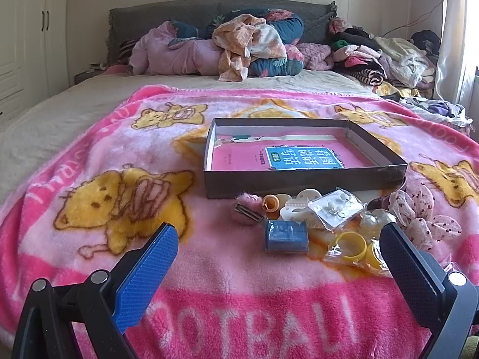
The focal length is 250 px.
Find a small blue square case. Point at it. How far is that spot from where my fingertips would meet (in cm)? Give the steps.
Where the fingertips would meet: pixel (276, 222), depth ≈ 13.1 cm
Small blue square case: pixel (286, 235), depth ≈ 23.9 cm
Forward = object depth − fingertip depth = 23.9 − 13.1 = 10.8 cm
Right of the fingertips ≈ 1.0 cm
Down from the fingertips ≈ 4.2 cm
Distance = √(forward² + right² + down²) = √(10.8² + 1.0² + 4.2²) = 11.6 cm
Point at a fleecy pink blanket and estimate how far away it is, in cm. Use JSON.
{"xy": [257, 308], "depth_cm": 18.8}
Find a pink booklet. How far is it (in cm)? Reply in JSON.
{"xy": [298, 157], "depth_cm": 42.6}
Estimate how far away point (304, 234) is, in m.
0.243
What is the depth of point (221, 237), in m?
0.251
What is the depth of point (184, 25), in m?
1.741
